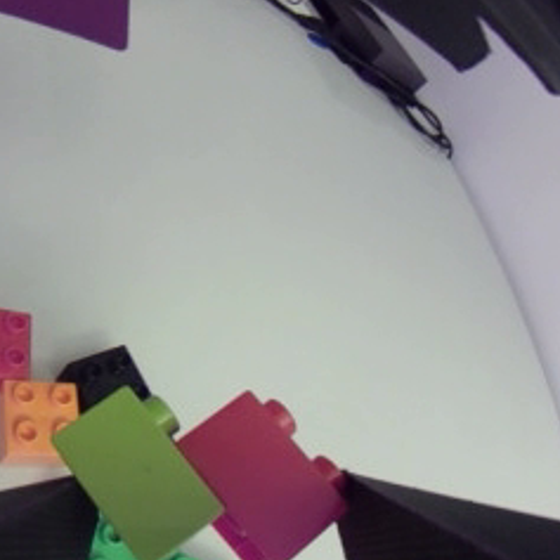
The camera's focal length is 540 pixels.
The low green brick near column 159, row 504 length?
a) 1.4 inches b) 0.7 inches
a
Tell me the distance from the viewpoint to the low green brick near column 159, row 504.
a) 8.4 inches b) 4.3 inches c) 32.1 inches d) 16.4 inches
b
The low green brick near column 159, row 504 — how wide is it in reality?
0.8 inches
